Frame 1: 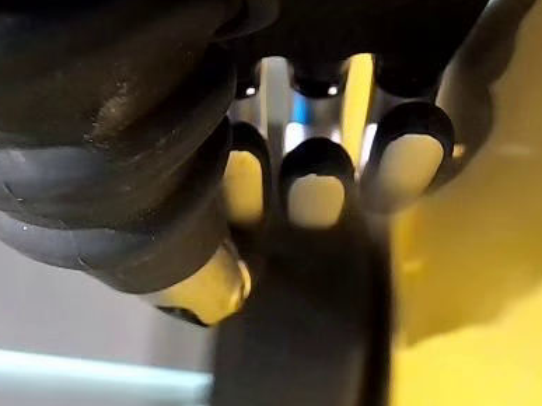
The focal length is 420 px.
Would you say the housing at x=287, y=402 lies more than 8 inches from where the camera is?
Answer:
no
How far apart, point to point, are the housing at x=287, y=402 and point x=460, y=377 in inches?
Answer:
2.6 inches
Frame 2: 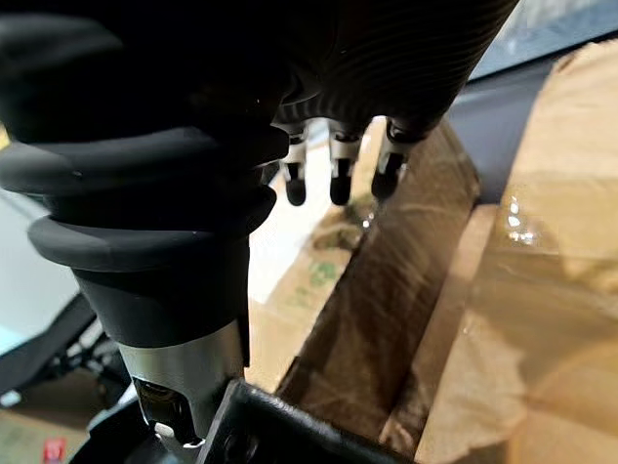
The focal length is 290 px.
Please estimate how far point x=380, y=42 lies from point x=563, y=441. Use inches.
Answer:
5.4 inches
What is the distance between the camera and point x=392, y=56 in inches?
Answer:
2.9 inches
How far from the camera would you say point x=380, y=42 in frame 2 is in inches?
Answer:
2.7 inches
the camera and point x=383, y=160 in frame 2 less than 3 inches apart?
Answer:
no
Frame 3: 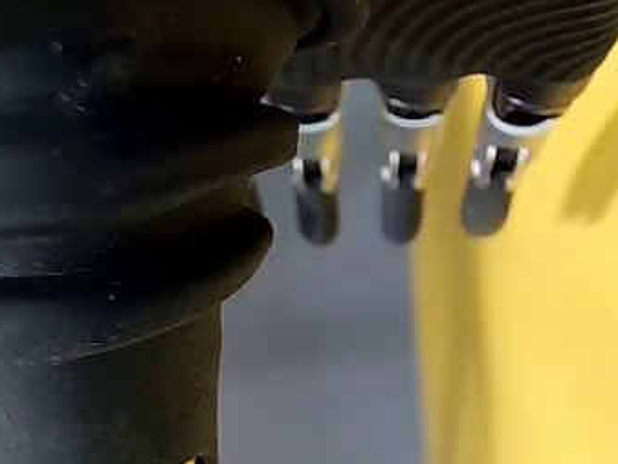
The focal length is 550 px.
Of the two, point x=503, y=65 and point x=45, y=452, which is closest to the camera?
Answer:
point x=45, y=452
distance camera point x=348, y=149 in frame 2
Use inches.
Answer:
5.7 inches
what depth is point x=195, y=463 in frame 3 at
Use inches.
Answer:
2.9 inches
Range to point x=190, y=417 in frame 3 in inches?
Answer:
2.8 inches
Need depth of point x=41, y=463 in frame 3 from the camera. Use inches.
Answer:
2.5 inches
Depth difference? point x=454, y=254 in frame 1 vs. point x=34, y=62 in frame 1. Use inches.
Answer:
4.6 inches
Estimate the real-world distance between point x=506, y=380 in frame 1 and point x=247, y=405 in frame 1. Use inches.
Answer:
3.6 inches
